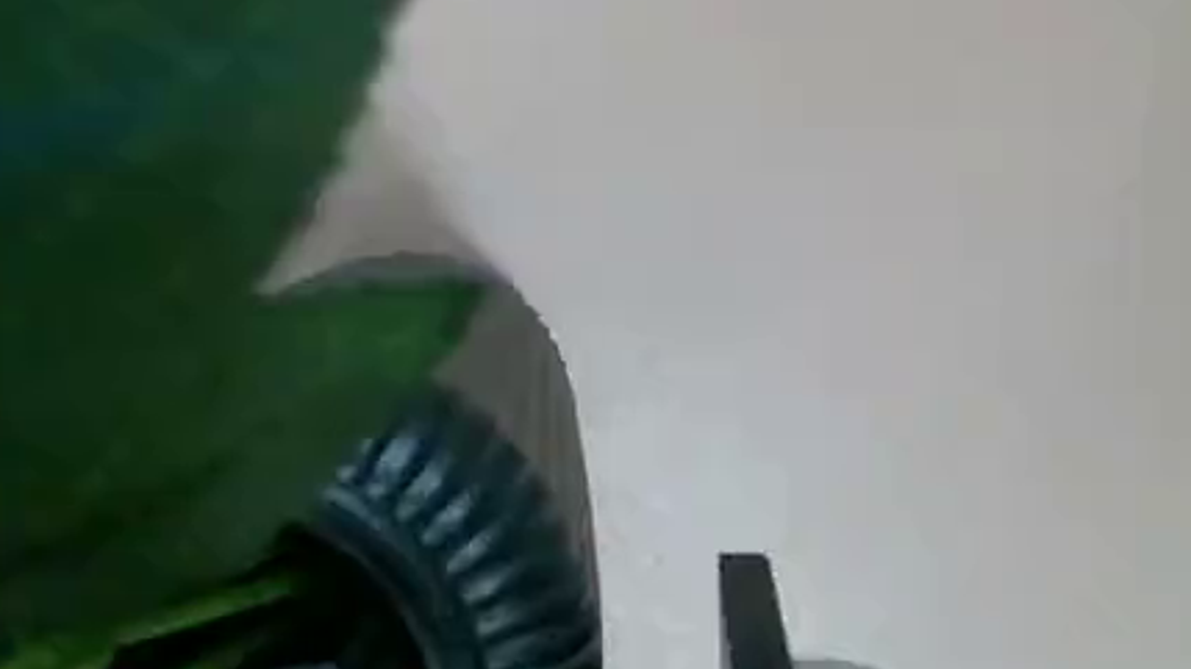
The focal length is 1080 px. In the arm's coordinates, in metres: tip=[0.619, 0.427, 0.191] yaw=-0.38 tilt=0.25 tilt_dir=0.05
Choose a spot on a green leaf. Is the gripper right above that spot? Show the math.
Green leaf: at (65, 48)
Spot straight below the gripper: (591, 597)
Offset right in the picture ≈ -0.105 m
Offset up in the picture ≈ 0.095 m
Picture right, in the arm's axes = (cos(yaw), sin(yaw)) = (cos(-0.38), sin(-0.38)) = (0.929, -0.371)
Picture up, in the arm's axes = (-sin(yaw), cos(yaw)) = (0.371, 0.929)
Move = offset right × picture right + offset up × picture up = -0.105 × (0.929, -0.371) + 0.095 × (0.371, 0.929) = (-0.062, 0.127) m
Target = tip + move = (0.619, 0.427) + (-0.062, 0.127) = (0.557, 0.554) m
Length of the move = √((-0.062)² + 0.127²) = 0.141 m
Lined up (within 0.02 m)? 0.141 ≥ 0.02, so no
